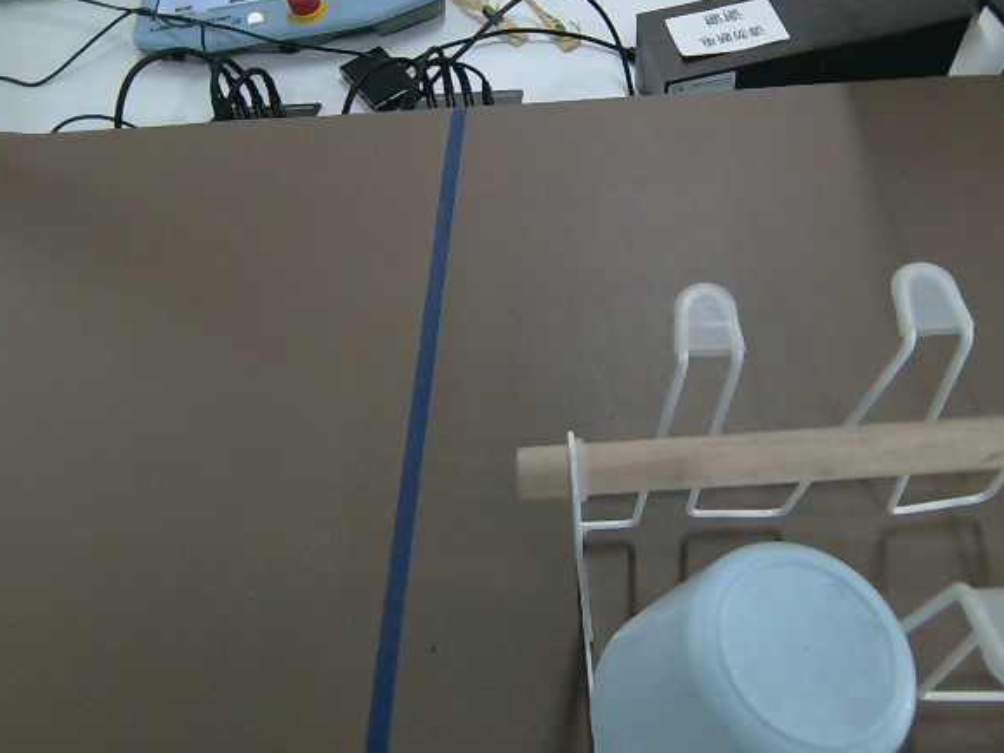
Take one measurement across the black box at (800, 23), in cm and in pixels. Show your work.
Physical span: about 23.3 cm
Edge pixels: (637, 34), (968, 12)
Apparent span = sqrt((968 - 637)^2 + (34 - 12)^2) = 332 px
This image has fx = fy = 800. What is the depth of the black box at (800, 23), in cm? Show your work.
Distance from the camera = focal length * physical span / apparent span = 800 * 23.3 / 332 = 56.1 cm
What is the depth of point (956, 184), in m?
0.45
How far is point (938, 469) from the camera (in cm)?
20.4
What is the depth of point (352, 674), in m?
0.36
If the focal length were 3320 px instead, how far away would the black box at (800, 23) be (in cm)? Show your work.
Distance from the camera = focal length * physical span / apparent span = 3320 * 23.3 / 332 = 233.0 cm
